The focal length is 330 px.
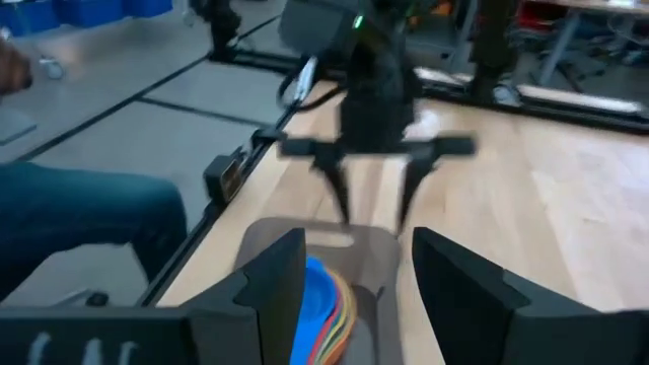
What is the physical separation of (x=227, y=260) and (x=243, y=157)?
0.191 m

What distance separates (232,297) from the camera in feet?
0.200

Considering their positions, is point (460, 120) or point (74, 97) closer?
point (460, 120)

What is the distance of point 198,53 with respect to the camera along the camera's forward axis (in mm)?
3203

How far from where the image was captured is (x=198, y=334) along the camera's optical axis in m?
0.036

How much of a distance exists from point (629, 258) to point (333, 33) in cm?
44.0

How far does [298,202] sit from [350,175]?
3.72 inches

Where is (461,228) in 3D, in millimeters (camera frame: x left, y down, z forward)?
(-171, 56, 411)

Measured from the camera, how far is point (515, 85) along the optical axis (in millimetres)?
677

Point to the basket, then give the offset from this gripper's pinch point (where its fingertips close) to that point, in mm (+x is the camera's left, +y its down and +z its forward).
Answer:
[357, 246], offset (-26, 54, 269)

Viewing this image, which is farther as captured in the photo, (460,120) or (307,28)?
(460,120)

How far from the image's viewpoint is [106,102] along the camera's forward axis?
7.709 feet

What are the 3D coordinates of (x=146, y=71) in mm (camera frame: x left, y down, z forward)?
(1550, -973, 2800)

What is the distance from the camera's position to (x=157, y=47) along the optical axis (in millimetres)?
3249

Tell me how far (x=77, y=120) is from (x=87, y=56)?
123.5cm

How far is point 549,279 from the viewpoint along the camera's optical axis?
1.180 ft

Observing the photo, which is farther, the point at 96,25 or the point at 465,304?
the point at 96,25

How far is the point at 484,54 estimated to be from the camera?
0.622m
